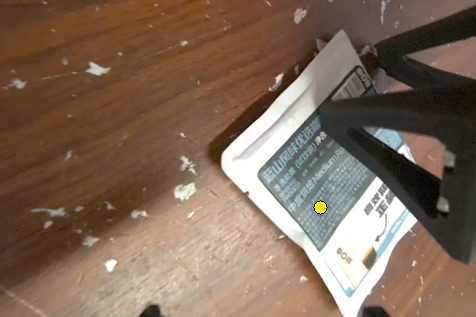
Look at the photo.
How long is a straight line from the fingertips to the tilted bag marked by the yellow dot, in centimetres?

approximately 9.0 cm

